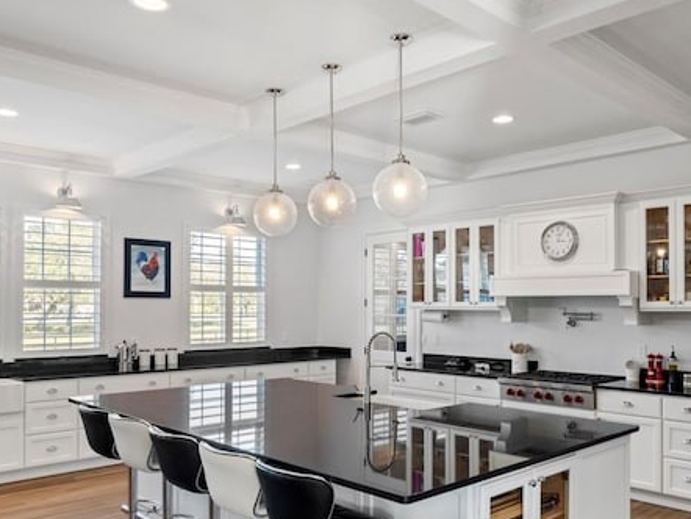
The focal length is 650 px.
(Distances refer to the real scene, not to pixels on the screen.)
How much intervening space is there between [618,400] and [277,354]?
155 inches

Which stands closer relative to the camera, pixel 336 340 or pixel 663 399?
pixel 663 399

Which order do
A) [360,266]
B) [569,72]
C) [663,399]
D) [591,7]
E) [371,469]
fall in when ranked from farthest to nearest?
1. [360,266]
2. [663,399]
3. [569,72]
4. [591,7]
5. [371,469]

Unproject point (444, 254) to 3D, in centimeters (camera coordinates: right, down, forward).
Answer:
(99, -5, 645)

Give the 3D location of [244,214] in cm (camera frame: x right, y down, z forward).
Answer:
(-115, -50, 760)

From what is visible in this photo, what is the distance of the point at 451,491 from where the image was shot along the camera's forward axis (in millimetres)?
2202

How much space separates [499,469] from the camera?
235 cm

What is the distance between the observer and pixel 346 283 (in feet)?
26.0

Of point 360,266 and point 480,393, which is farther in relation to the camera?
point 360,266

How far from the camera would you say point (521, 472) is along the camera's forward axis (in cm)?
250

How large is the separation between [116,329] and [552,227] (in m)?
4.24

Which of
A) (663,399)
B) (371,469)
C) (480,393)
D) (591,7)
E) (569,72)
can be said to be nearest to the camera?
(371,469)

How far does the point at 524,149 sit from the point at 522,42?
110 inches

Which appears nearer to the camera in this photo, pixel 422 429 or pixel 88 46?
pixel 422 429

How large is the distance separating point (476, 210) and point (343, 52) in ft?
10.1

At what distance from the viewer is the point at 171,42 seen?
3.62 metres

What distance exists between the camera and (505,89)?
4.24 meters

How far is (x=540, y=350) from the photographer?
5954 mm

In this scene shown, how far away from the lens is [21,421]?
5.42 meters

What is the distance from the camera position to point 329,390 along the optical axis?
4485mm

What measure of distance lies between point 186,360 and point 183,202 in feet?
5.51

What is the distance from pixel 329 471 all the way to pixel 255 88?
2777 millimetres

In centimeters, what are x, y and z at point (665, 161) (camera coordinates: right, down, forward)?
(257, -78, 521)
